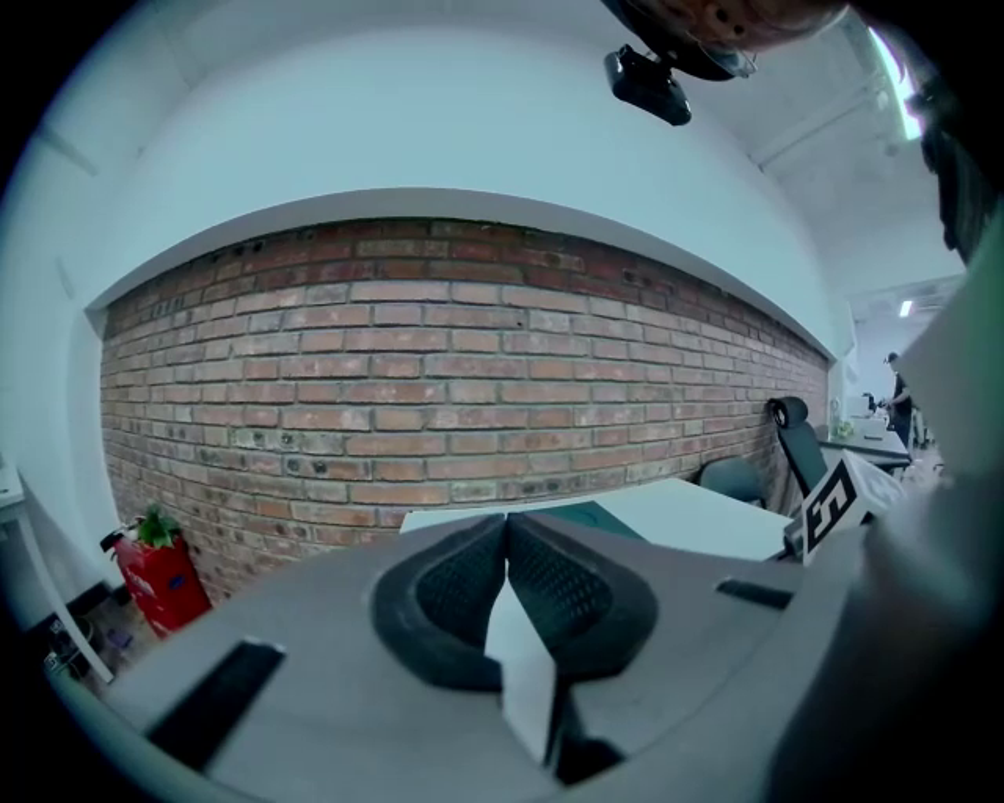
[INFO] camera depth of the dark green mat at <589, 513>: 365 mm
